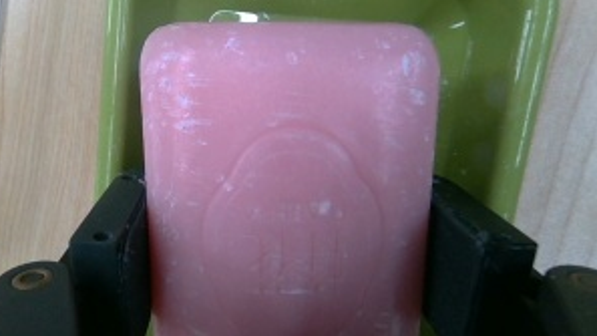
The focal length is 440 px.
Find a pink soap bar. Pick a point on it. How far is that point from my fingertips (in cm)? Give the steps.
Where the fingertips would meet: pixel (272, 222), depth ≈ 11.4 cm
Pink soap bar: pixel (290, 107), depth ≈ 6.5 cm
Ahead = object depth − fingertip depth = 6.5 − 11.4 = -4.9 cm
Right of the fingertips ≈ -0.1 cm
Down from the fingertips ≈ -2.0 cm
Total distance = √(ahead² + right² + down²) = √((-4.9)² + (-0.1)² + (-2.0)²) = 5.3 cm
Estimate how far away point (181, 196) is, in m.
0.068
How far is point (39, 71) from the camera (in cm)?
14.2
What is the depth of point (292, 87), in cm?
6.5
